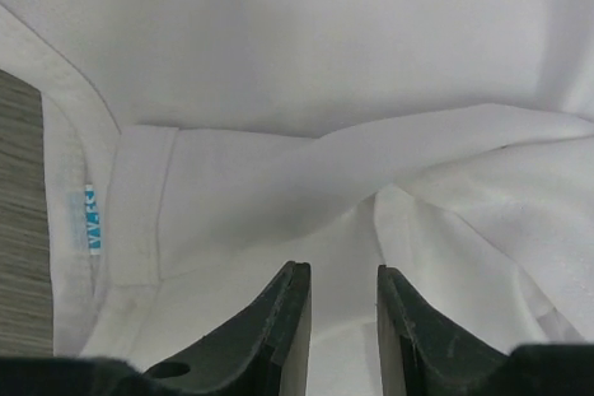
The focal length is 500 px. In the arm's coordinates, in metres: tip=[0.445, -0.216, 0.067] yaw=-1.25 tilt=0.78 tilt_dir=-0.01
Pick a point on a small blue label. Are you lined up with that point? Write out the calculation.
Small blue label: pixel (93, 220)
Spot straight below the gripper: (318, 257)
Error right in the picture: about -0.072 m
Error up in the picture: about 0.014 m
Picture right, in the arm's axes = (cos(yaw), sin(yaw)) = (cos(-1.25), sin(-1.25)) = (0.315, -0.949)
Picture up, in the arm's axes = (-sin(yaw), cos(yaw)) = (0.949, 0.315)
Move = error right * picture right + error up * picture up = -0.072 * (0.315, -0.949) + 0.014 * (0.949, 0.315) = (-0.009, 0.073) m
Target = tip + move = (0.445, -0.216) + (-0.009, 0.073) = (0.436, -0.143) m
Length of the move = sqrt((-0.009)^2 + 0.073^2) = 0.074 m
Lined up (within 0.02 m)? 0.074 >= 0.02, so no
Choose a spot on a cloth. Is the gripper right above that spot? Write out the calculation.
Cloth: pixel (492, 102)
Spot straight below the gripper: (318, 257)
Error right in the picture: about 0.058 m
Error up in the picture: about 0.053 m
Picture right, in the arm's axes = (cos(yaw), sin(yaw)) = (cos(-1.25), sin(-1.25)) = (0.315, -0.949)
Picture up, in the arm's axes = (-sin(yaw), cos(yaw)) = (0.949, 0.315)
Move = error right * picture right + error up * picture up = 0.058 * (0.315, -0.949) + 0.053 * (0.949, 0.315) = (0.069, -0.038) m
Target = tip + move = (0.445, -0.216) + (0.069, -0.038) = (0.514, -0.254) m
Length of the move = sqrt(0.069^2 + (-0.038)^2) = 0.079 m
Lined up (within 0.02 m)? 0.079 >= 0.02, so no
